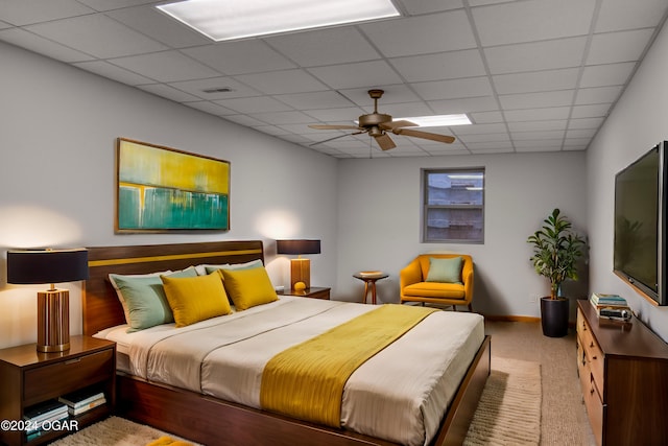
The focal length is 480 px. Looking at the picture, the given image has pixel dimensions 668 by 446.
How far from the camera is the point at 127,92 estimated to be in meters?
4.04

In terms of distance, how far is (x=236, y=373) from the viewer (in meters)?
2.87

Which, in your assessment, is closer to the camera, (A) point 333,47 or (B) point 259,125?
(A) point 333,47

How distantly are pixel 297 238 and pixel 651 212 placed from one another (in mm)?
4787

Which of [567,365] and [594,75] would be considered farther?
[567,365]

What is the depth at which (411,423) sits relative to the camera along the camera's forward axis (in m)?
2.32

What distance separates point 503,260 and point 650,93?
4444mm

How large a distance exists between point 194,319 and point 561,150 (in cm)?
558

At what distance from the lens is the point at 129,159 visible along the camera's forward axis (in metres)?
4.04

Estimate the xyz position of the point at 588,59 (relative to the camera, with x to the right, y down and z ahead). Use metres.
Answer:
(1.67, -1.08, 3.17)

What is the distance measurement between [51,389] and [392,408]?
2.11m

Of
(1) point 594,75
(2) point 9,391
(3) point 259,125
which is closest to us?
(2) point 9,391

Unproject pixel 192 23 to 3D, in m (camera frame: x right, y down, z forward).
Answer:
(-0.82, -1.16, 2.79)

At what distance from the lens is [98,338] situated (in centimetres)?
347

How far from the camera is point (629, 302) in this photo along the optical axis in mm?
3592

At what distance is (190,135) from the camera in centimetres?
475

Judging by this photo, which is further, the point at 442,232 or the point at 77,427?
the point at 442,232

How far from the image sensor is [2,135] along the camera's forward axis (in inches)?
123

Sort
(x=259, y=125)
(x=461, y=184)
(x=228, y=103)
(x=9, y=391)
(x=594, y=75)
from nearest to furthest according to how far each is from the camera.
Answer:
(x=9, y=391), (x=594, y=75), (x=228, y=103), (x=259, y=125), (x=461, y=184)

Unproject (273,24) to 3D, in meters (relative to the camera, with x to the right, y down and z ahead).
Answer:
(-0.35, -1.15, 2.80)

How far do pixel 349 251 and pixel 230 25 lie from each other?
558 cm

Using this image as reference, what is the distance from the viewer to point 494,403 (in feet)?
12.2

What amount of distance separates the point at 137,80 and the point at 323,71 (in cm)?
154
